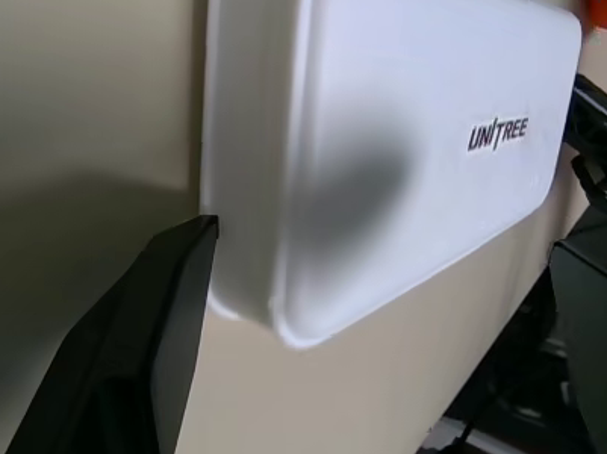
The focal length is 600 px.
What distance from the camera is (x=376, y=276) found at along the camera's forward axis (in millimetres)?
163

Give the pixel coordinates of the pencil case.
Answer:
(379, 139)

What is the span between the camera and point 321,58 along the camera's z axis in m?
0.119

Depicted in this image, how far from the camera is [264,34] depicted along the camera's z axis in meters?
0.121

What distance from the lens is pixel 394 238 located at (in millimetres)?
165

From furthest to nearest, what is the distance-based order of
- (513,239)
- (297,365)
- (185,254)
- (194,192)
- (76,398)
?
(513,239)
(297,365)
(194,192)
(185,254)
(76,398)

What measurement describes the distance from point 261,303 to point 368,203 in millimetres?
37

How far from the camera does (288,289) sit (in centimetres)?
13.6

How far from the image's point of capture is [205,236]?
12.2 cm

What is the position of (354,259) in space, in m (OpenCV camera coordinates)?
(0.013, 0.008, 0.152)

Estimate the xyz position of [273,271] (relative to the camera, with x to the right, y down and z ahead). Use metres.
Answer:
(-0.007, 0.010, 0.135)

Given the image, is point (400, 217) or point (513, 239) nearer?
point (400, 217)

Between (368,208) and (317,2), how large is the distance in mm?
54

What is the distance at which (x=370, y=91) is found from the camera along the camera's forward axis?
0.444 ft

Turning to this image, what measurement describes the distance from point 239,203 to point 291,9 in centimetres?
4.4

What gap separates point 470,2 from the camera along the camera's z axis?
0.160m

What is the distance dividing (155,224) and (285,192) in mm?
35
